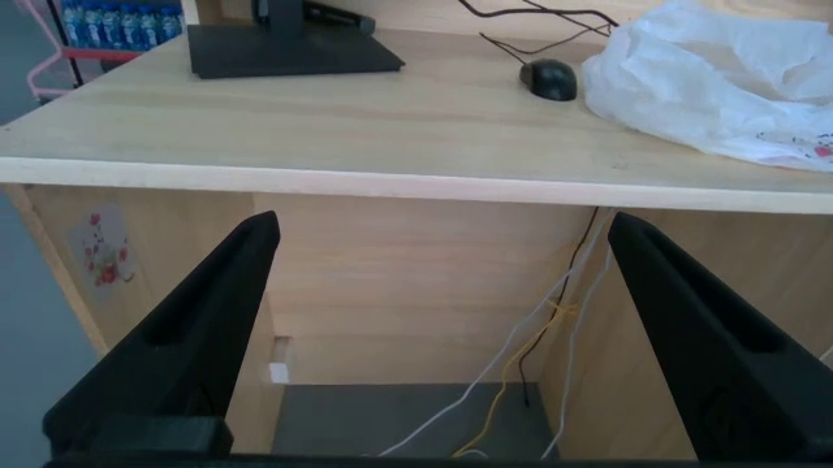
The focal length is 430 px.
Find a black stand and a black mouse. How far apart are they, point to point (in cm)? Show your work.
Black stand: pixel (290, 46), depth ≈ 47.9 cm
Black mouse: pixel (548, 76), depth ≈ 46.4 cm
Offset in the image plane ≈ 29.0 cm
Depth offset = 47.9 - 46.4 = 1.5 cm
Distance = sqrt(offset in the image plane^2 + depth offset^2) = sqrt(29.0^2 + 1.5^2) = 29.0 cm
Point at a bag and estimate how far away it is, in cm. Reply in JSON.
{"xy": [710, 78], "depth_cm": 31.4}
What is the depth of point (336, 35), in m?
0.536
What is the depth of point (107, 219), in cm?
44.2
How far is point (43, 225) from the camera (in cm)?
37.5
